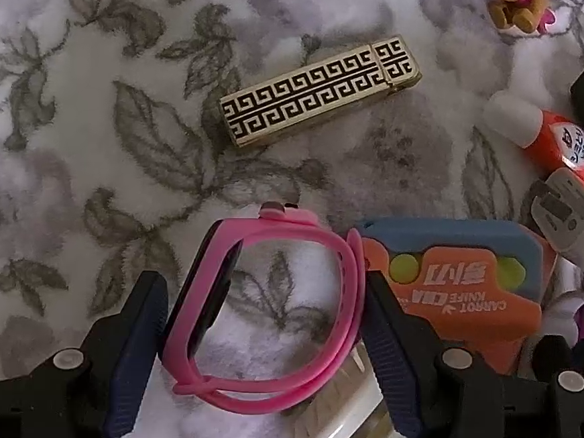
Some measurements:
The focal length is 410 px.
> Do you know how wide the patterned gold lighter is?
around 2.0cm
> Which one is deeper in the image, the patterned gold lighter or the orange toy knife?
the patterned gold lighter
